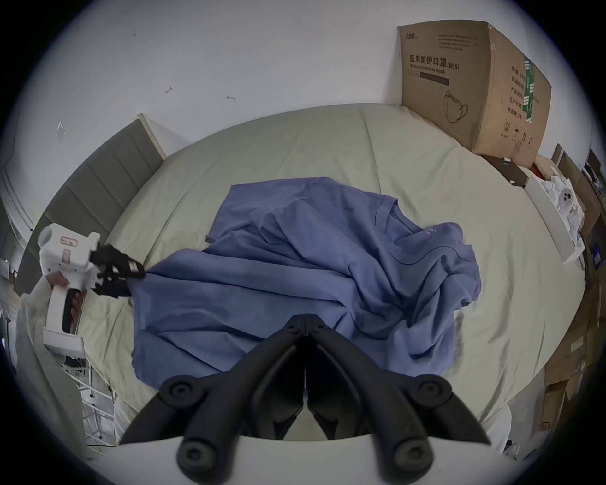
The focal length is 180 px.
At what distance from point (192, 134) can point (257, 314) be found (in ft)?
3.75

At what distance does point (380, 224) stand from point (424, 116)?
2.572 ft

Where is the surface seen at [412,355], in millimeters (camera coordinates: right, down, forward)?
(105, 108, 130)

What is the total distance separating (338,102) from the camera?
0.74 m

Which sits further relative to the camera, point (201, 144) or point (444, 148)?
point (201, 144)

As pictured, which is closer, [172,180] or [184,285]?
[184,285]

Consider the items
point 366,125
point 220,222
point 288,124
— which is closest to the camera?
point 220,222

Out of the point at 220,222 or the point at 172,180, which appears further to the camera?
the point at 172,180

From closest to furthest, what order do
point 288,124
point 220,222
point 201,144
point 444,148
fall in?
point 220,222, point 444,148, point 288,124, point 201,144

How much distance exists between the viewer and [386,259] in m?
0.20

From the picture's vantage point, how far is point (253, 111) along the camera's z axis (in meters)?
0.77

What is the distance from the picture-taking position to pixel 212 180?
44.1cm

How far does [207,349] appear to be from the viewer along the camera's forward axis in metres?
0.17

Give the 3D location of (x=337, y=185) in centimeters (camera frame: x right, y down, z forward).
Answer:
(5.9, -9.7, 28.8)

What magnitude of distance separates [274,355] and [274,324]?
0.428ft

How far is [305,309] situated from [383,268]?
0.10m

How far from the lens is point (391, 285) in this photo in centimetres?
18.6

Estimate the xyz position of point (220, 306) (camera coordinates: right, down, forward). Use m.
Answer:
(-0.107, 0.082, 0.207)

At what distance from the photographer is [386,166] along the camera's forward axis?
34.2 cm

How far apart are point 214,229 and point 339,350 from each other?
0.31m

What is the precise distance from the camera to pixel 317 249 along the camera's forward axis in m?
0.21

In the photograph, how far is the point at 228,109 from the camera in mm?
743

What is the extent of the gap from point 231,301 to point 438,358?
25.0 cm
